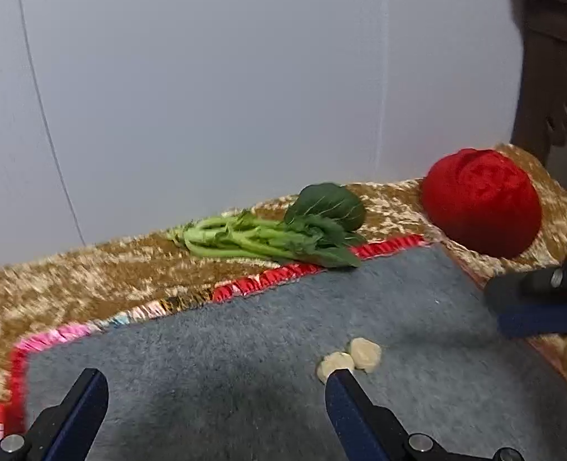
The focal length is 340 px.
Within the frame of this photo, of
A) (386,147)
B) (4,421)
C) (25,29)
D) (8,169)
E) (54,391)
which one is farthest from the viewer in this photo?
(386,147)

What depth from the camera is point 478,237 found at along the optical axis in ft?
1.210

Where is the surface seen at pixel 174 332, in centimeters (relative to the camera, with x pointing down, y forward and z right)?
(7.7, 24.2, -8.2)

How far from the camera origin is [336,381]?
0.107 metres

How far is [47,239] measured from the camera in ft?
1.021

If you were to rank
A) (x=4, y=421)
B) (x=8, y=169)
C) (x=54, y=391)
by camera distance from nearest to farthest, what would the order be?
(x=4, y=421) → (x=54, y=391) → (x=8, y=169)

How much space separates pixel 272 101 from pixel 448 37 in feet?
1.044

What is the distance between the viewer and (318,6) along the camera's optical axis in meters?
0.328

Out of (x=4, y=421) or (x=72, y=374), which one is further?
(x=72, y=374)

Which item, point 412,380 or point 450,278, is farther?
point 450,278

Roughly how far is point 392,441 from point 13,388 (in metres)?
0.263

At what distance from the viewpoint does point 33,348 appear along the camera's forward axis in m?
0.210

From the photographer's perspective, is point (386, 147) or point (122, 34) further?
point (386, 147)

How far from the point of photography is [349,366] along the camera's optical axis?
225 millimetres

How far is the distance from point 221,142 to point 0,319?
291mm

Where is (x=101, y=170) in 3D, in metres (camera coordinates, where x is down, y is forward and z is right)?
(-0.066, 0.313, -0.181)

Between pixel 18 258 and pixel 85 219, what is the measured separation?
9.4cm

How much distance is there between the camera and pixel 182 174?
359 millimetres

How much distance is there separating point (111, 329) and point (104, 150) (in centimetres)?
18.1

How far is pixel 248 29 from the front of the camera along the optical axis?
31.2 cm

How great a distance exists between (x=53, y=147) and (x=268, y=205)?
0.248 metres

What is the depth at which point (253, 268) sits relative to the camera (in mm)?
313

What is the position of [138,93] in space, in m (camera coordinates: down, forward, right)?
(-0.138, 0.296, -0.133)
